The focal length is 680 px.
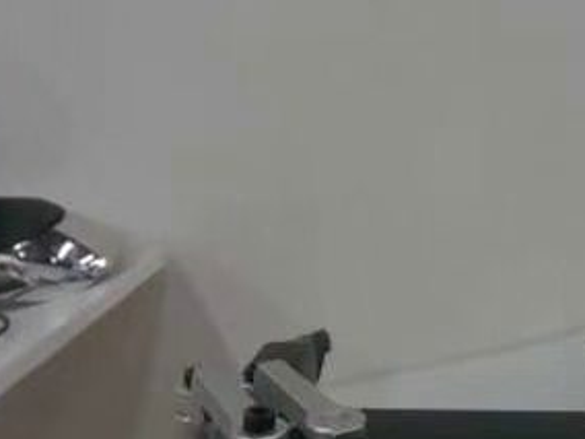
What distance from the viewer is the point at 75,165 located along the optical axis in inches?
31.51

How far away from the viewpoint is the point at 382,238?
740mm

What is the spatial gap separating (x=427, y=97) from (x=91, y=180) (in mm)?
379

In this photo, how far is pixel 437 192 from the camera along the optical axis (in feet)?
2.33

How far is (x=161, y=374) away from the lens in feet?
2.78

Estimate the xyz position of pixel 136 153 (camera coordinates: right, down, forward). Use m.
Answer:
(-0.163, -0.072, 0.780)

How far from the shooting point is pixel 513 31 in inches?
25.54

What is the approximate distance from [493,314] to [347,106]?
0.28 meters

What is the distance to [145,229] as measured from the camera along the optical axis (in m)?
0.80

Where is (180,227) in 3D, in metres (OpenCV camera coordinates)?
(-0.119, 0.008, 0.791)

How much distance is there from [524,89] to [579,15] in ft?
0.30

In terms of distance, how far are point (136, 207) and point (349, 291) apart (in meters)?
0.25

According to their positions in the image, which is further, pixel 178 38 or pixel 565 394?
pixel 178 38

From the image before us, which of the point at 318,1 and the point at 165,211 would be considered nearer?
the point at 318,1

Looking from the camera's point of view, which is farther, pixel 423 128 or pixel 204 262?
pixel 204 262

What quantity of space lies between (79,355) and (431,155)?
47.3 cm

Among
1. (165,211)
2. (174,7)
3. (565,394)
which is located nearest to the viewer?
(565,394)

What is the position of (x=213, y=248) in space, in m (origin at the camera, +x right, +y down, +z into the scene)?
(-0.083, 0.031, 0.789)

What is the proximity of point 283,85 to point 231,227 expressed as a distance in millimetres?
168

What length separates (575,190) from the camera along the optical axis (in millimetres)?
675

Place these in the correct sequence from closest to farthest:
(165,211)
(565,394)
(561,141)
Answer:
(565,394) → (561,141) → (165,211)

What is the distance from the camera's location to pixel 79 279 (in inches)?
29.20

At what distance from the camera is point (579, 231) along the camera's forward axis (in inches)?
26.95
